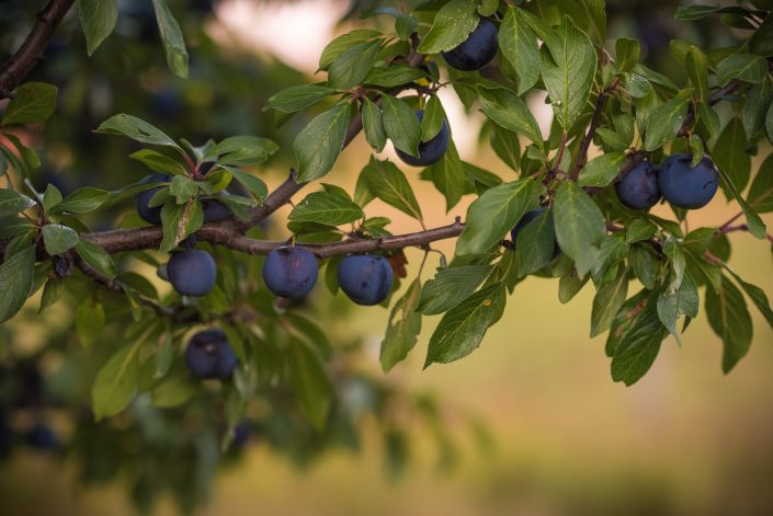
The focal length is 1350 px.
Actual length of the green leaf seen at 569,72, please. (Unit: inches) Roughly 2.3 inches
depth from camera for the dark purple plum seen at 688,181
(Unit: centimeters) Roughly 71.4 centimeters
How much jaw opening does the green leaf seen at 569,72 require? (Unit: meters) Roughly 0.027 meters
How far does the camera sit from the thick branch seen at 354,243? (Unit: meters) Roughly 0.758 meters
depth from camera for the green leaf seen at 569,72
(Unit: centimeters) Roughly 69.5 centimeters
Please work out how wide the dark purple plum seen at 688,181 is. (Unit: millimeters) Roughly 28 millimeters
